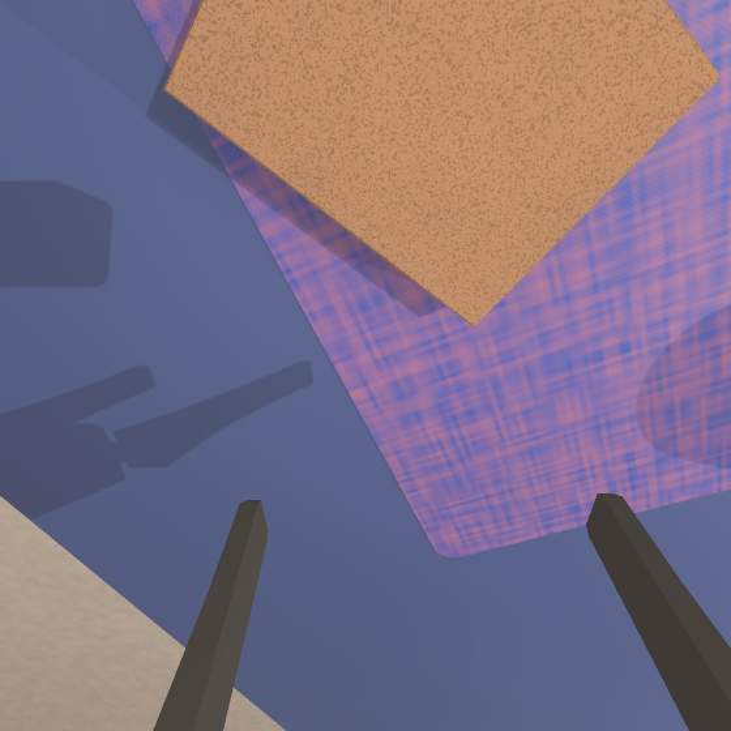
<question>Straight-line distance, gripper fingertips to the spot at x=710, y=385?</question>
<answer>roughly 192 millimetres</answer>
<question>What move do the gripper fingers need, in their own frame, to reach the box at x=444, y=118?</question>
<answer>10 millimetres to the right, 69 millimetres up, 83 millimetres forward</answer>
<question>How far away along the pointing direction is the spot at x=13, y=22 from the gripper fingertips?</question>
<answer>roughly 112 millimetres</answer>
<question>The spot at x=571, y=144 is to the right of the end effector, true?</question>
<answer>yes</answer>
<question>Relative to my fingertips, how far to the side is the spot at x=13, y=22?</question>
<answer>125 millimetres to the left</answer>
